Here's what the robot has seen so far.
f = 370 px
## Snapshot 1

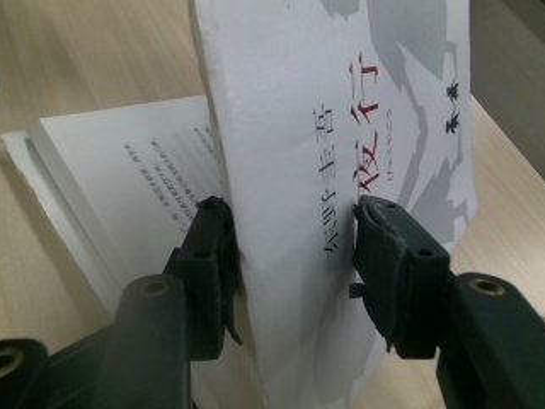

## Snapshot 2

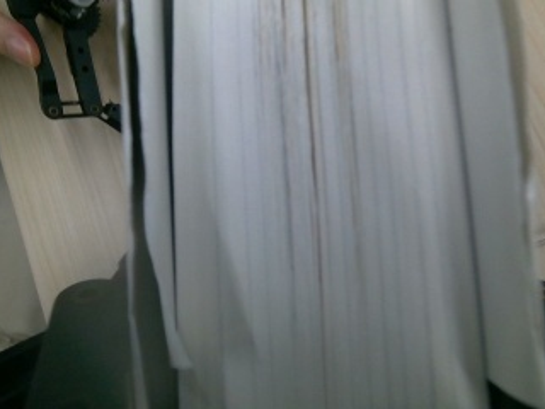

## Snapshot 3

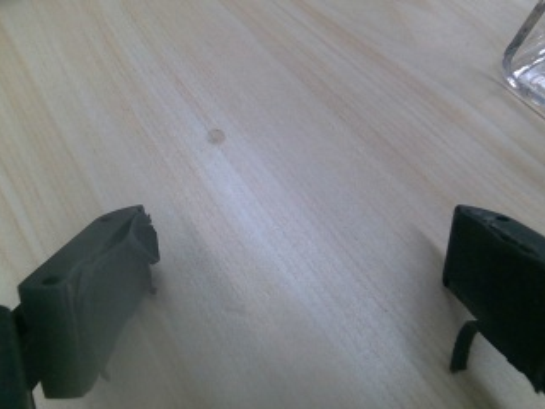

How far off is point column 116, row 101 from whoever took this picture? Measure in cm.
It's about 13.1 centimeters away.
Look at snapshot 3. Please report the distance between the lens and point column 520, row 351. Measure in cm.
Point column 520, row 351 sits about 7.0 centimeters away.
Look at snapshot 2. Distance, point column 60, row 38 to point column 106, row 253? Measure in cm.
Around 16.5 centimeters.
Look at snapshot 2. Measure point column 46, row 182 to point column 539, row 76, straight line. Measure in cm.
It comes to 35.2 centimeters.
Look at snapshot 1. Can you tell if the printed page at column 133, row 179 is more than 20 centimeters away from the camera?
No.
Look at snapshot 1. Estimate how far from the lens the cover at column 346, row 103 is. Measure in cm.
Its depth is about 10.5 centimeters.
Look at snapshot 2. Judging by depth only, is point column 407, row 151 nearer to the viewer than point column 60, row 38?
Yes.
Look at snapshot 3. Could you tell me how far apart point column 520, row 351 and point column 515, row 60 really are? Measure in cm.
About 11.9 centimeters, straight-line.
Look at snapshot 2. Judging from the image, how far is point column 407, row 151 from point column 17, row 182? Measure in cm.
My estimate is 28.9 centimeters.
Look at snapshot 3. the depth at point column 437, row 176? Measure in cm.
Somewhere near 11.8 centimeters.
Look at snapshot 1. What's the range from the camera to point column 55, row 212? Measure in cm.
Roughly 14.4 centimeters from the viewpoint.
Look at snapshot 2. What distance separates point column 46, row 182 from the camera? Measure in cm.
Maybe 26.2 centimeters.
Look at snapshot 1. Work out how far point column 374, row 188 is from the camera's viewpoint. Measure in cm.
13.4 centimeters, roughly.
